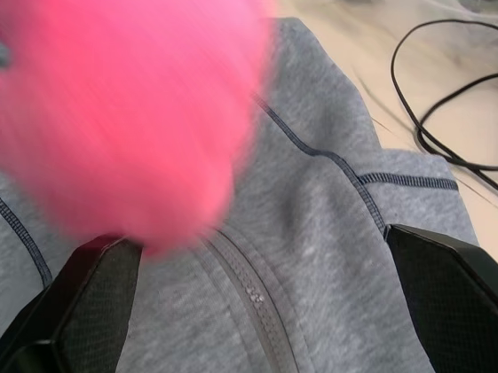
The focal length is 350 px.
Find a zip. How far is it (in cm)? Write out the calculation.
Location: (241, 273)
Edges: (256, 330), (280, 318)
Size in the image = sqrt((280 - 256)**2 + (330 - 318)**2) = 27 px
Real size ~ 1.2 cm
Distance from the camera = focal length * real size / size in the image = 350 * 1.2 / 27 = 15.6 cm
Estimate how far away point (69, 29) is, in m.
0.07
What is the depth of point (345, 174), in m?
0.19
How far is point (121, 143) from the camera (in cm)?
7.5
